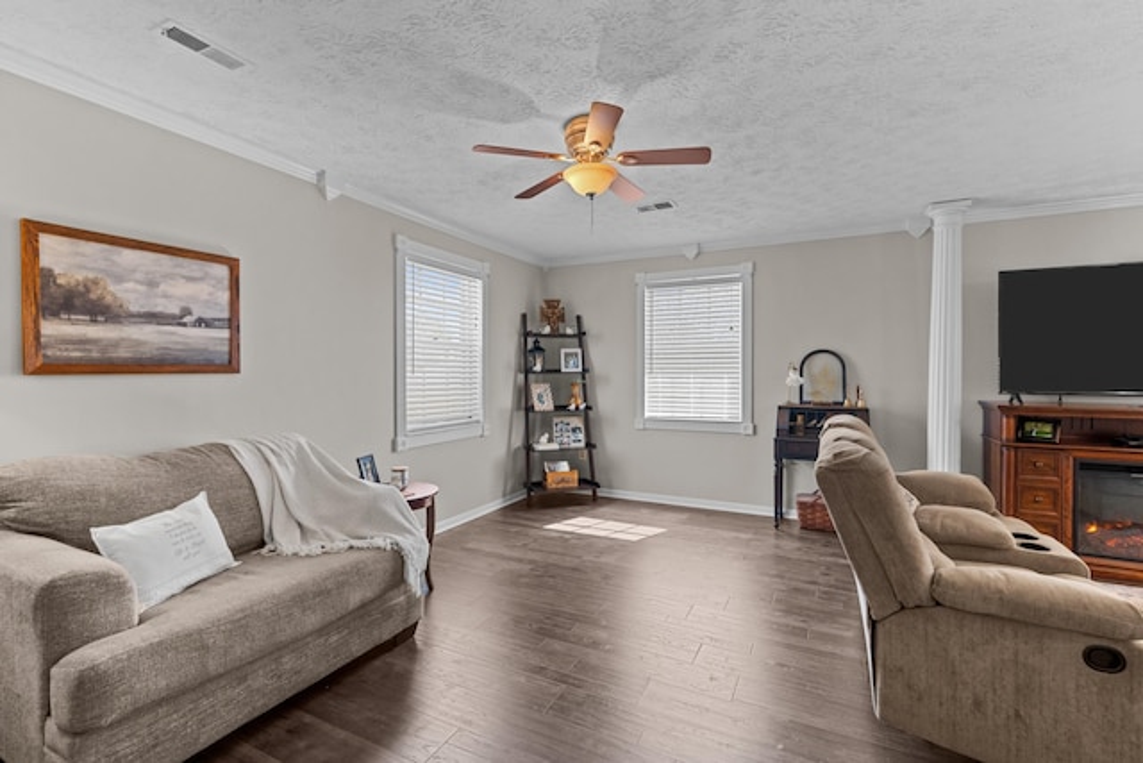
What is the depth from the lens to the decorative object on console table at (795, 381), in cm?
486.3
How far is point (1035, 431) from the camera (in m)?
3.695
